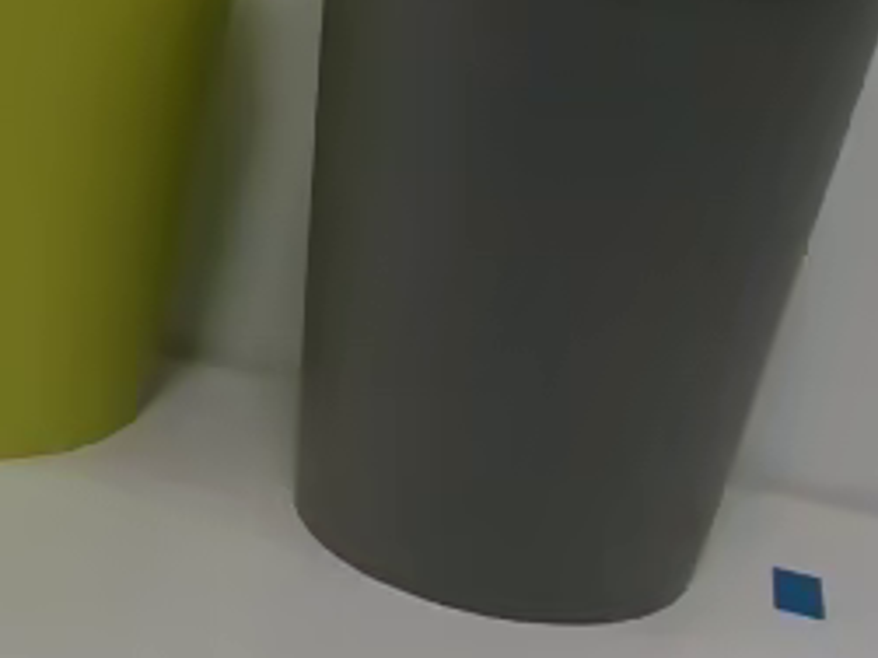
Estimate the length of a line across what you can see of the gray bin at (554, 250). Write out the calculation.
Actual size ≈ 15.9 cm
Edge pixels: (314, 234), (776, 313)
Size in pixels = sqrt((776 - 314)^2 + (313 - 234)^2) = 469 px
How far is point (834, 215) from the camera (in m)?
0.595
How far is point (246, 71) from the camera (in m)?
0.626
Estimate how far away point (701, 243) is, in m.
0.426
